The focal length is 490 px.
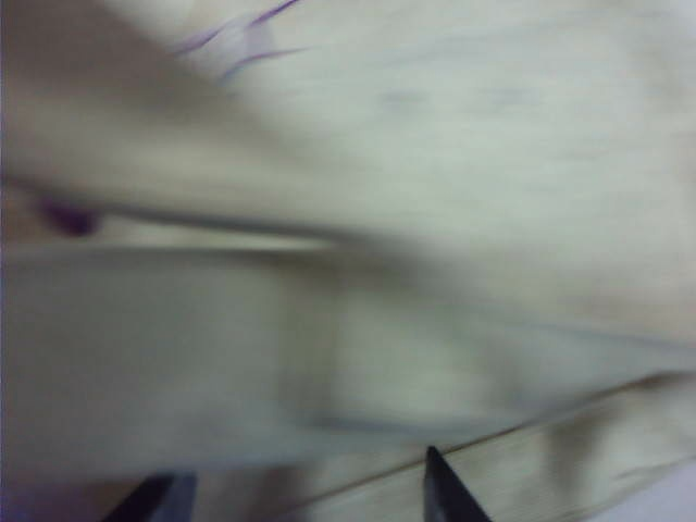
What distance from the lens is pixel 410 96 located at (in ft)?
0.626

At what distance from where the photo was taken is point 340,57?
0.199 metres

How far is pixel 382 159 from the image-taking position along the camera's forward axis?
189mm

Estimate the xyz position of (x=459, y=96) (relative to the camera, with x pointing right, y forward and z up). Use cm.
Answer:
(4.0, 18.7, 6.2)

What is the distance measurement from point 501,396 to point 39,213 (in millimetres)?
179

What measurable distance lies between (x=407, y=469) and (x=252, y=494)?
5.2 centimetres

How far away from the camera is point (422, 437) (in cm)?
16.4

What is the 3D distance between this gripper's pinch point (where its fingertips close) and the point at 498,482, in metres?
0.097

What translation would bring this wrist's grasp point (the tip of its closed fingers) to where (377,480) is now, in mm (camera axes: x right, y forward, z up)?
(17, 67, -35)

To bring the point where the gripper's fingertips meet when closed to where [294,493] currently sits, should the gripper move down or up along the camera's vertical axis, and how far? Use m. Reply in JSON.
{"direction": "down", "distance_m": 0.040}

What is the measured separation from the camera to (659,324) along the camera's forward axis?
0.544ft

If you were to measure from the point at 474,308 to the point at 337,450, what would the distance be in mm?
67

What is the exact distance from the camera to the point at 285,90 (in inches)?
7.88

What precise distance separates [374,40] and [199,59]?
74mm

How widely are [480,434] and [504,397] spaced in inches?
0.58

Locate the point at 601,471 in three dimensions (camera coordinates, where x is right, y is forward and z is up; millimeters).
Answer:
(81, 162, -69)

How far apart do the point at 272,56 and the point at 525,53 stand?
0.100 meters

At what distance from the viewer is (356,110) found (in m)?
0.194

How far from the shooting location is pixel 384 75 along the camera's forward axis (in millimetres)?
194

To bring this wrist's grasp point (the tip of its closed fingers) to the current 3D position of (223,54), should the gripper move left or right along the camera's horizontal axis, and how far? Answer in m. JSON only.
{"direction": "left", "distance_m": 0.046}

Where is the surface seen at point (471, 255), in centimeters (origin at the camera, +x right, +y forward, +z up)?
(4.2, 17.7, 0.2)

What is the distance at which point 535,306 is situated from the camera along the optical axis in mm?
172
